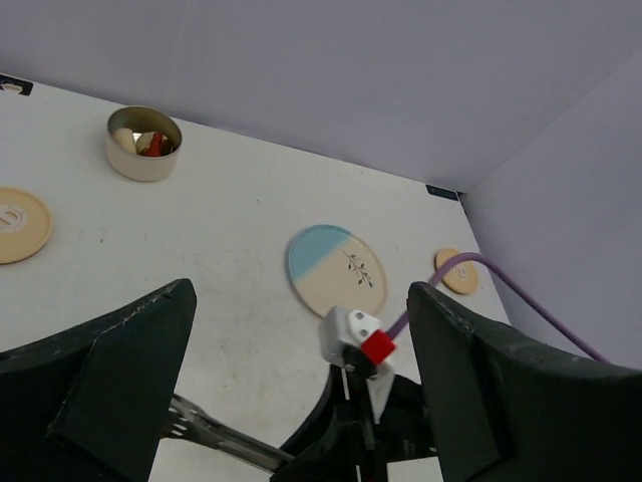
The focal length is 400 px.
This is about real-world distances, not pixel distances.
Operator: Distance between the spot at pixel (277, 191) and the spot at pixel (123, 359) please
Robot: Approx. 702 mm
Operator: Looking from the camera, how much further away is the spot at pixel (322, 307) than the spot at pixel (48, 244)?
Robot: Approx. 140 mm
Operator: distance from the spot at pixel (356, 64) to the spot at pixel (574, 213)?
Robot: Approx. 564 mm
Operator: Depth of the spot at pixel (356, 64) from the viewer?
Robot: Approx. 725 mm
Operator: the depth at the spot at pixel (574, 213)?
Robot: Approx. 843 mm
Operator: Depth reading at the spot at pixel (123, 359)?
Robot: Approx. 96 mm
